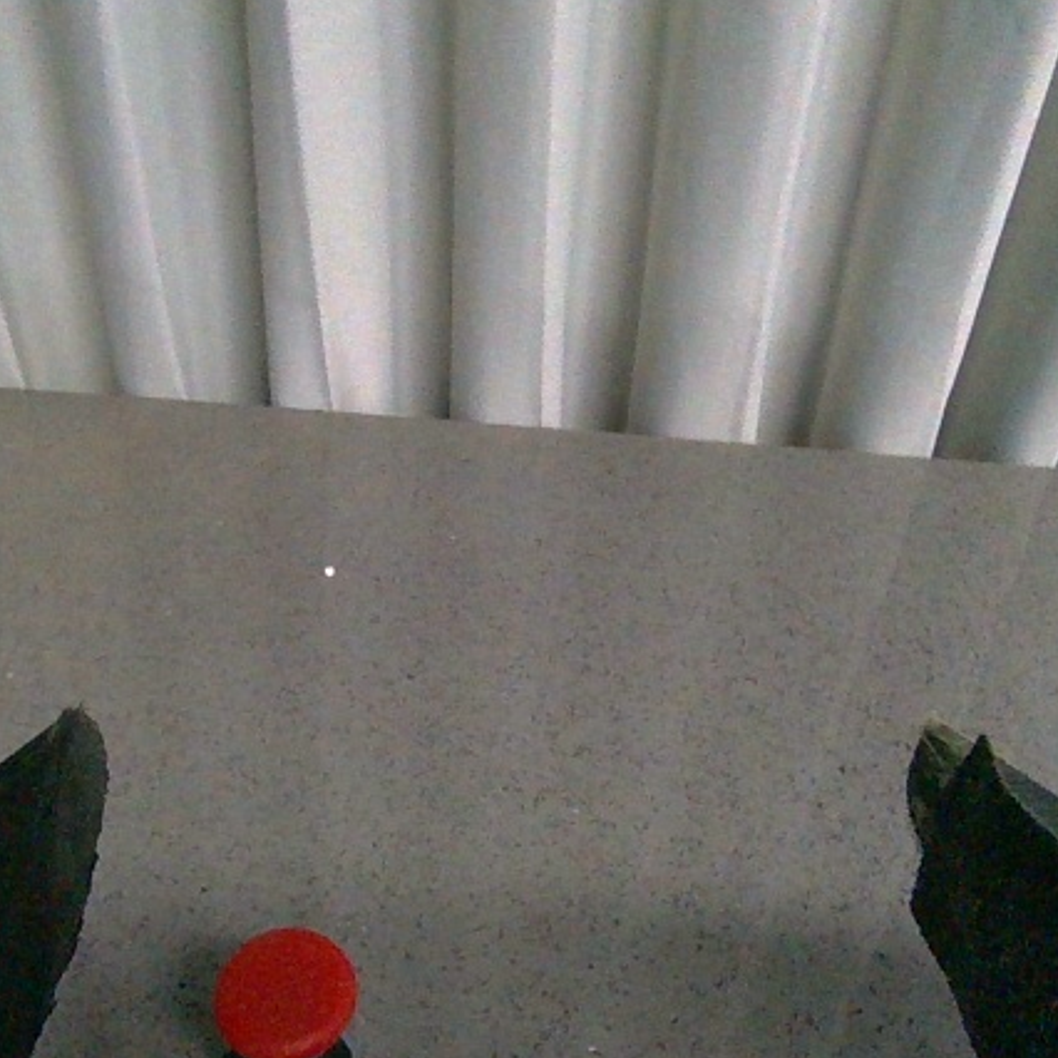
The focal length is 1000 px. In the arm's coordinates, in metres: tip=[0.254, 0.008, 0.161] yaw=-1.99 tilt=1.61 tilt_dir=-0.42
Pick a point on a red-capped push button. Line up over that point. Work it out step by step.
Red-capped push button: at (284, 999)
Spot straight below the gripper: below the picture
Gap right in the picture ≈ -0.038 m
Gap up in the picture ≈ 0.095 m
Picture right, in the arm's axes = (cos(yaw), sin(yaw)) = (cos(-1.99), sin(-1.99)) = (-0.407, -0.913)
Picture up, in the arm's axes = (-sin(yaw), cos(yaw)) = (0.913, -0.407)
Move = gap right × picture right + gap up × picture up = -0.038 × (-0.407, -0.913) + 0.095 × (0.913, -0.407) = (0.102, -0.004) m
New position = tip + move = (0.254, 0.008) + (0.102, -0.004) = (0.356, 0.004) m
Distance to move = √(0.102² + (-0.004)²) = 0.102 m
Lined up already (within 0.02 m)? 0.102 ≥ 0.02, so no
